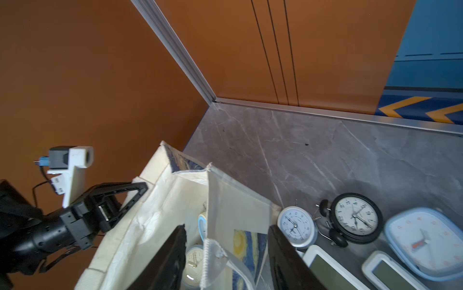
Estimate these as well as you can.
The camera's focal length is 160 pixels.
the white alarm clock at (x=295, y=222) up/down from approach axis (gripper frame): 221 mm down.
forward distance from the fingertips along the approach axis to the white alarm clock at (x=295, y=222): 185 mm.
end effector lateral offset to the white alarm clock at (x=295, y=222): 148 mm to the right.
